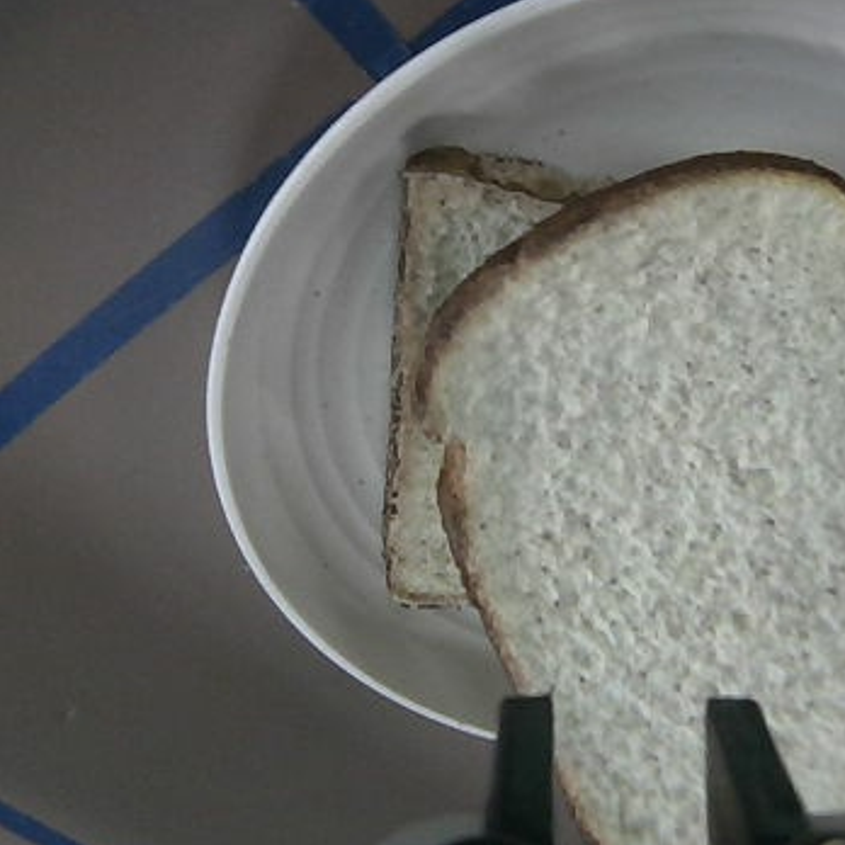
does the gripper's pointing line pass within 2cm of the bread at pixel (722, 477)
no
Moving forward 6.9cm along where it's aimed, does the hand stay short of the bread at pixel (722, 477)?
no
